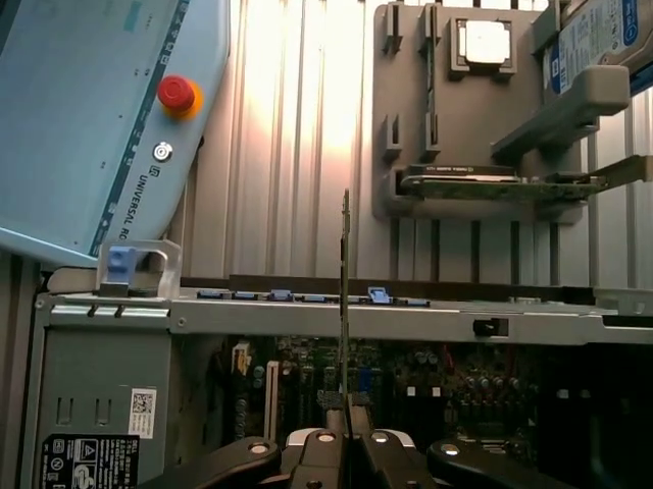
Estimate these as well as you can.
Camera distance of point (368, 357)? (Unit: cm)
36.1 centimeters
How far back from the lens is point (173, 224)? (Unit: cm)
38.3 centimeters
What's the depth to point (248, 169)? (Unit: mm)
390 millimeters
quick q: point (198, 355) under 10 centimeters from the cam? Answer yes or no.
No
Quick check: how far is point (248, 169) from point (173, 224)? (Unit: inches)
3.5 inches
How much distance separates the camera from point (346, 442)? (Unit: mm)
109 millimeters
